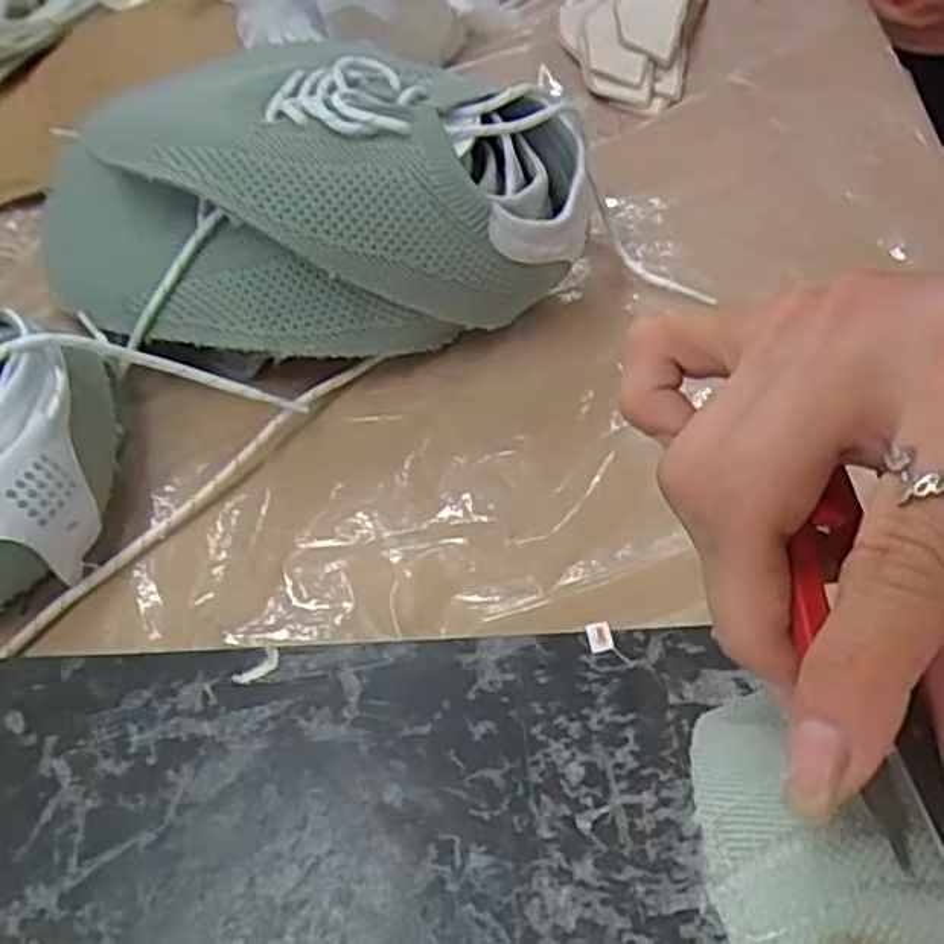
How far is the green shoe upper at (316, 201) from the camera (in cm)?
43.1
